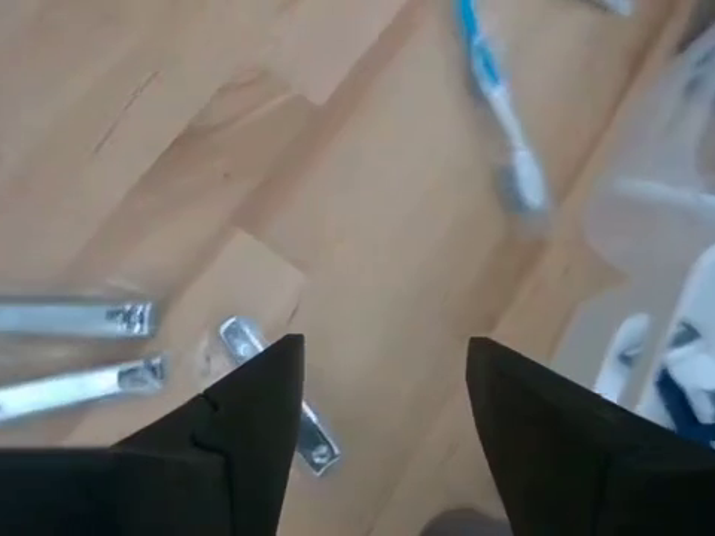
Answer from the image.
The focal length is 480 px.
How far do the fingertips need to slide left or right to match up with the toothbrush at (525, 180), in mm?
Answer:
75 mm right.
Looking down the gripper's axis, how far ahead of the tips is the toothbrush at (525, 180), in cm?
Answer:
14.5 cm.
